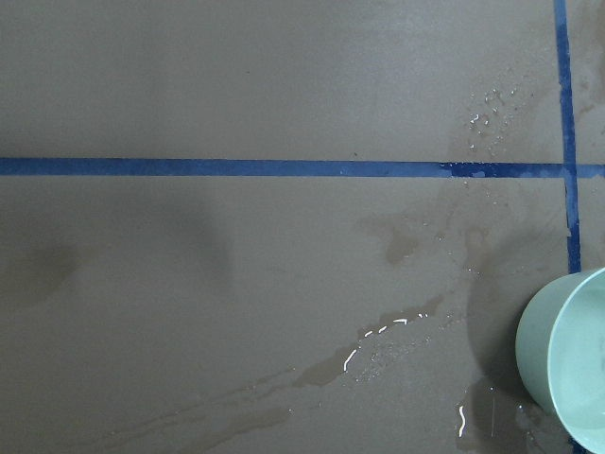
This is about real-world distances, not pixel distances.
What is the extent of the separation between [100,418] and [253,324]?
0.322 feet

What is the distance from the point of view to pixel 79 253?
0.245 meters

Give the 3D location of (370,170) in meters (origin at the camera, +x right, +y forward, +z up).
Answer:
(0.043, 0.279, 0.037)

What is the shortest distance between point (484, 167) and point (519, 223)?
4.5 cm

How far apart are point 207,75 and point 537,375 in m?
0.270

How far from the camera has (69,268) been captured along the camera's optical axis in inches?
9.59

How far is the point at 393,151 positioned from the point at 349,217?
0.052 metres

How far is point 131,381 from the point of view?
0.813ft

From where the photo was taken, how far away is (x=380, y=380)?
10.87 inches

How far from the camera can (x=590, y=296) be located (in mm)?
297

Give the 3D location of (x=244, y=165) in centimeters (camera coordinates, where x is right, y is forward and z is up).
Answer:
(-3.5, 26.4, 3.9)

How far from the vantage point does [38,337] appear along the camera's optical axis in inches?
9.43

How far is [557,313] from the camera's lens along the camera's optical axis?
25.8 centimetres

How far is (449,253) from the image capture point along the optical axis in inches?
11.34

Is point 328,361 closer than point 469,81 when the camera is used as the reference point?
Yes

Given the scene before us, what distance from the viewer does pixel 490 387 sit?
0.953 feet

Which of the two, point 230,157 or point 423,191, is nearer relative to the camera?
point 230,157

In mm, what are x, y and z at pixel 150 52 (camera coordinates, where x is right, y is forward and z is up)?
(-88, 255, 103)

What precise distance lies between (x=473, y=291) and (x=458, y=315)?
0.019 meters

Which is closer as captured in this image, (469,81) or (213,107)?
(213,107)

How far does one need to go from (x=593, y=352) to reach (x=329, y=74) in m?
0.256
